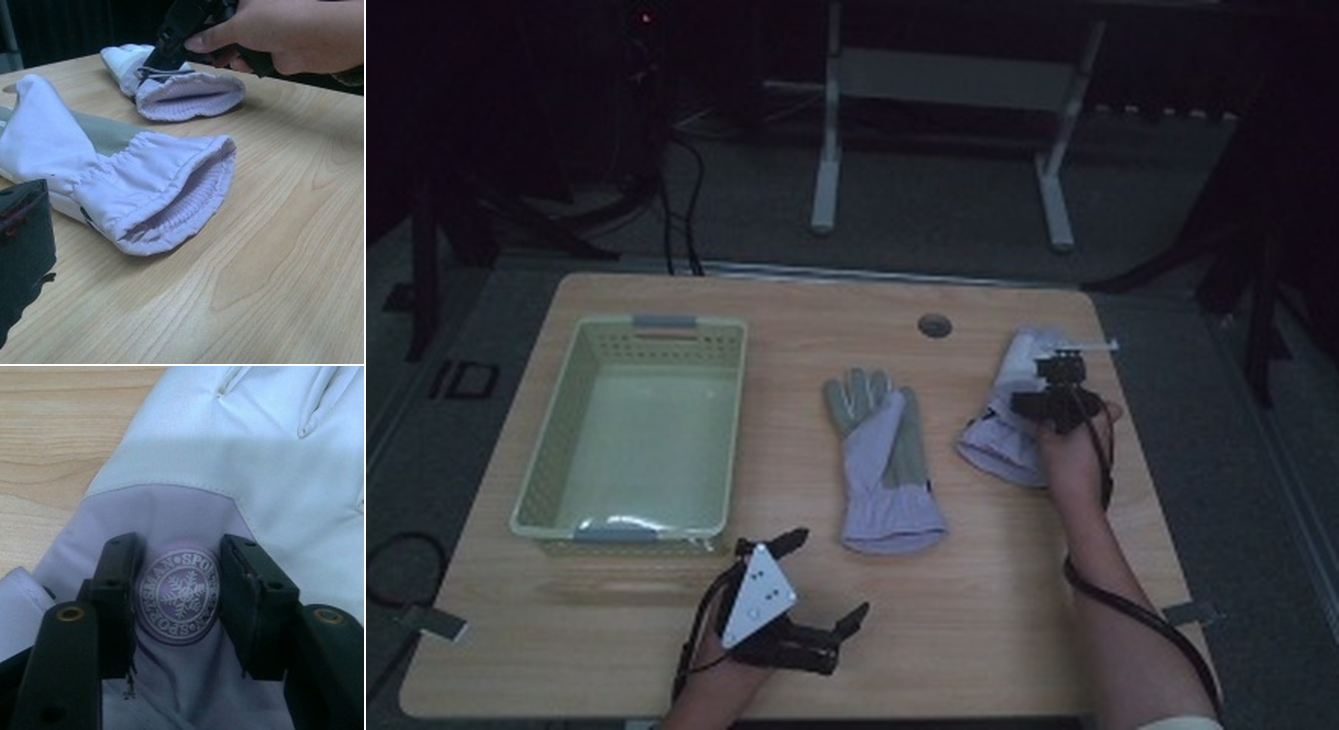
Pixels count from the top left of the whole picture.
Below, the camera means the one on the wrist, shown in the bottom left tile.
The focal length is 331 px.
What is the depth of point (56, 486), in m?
0.146
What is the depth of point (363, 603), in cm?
10.0
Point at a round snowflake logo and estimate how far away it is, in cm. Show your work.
Location: (179, 597)
Opposite edges: (179, 551), (179, 644)
Span in pixels = 644 − 551 = 93 px
Actual span ≈ 2.8 cm
Distance from the camera = focal length × actual span / span in pixels = 331 × 2.8 / 93 = 10.0 cm
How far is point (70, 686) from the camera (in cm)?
5.1
